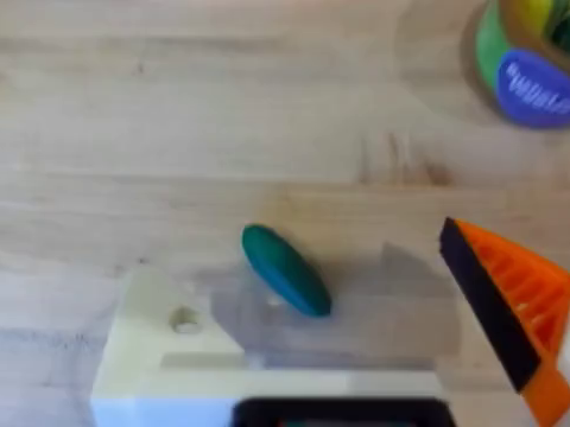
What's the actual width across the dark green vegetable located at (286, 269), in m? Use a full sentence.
The dark green vegetable located at (286, 269) is roughly 0.04 m across.
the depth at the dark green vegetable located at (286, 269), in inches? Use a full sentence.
The camera sees the dark green vegetable located at (286, 269) at a depth of 13 in.
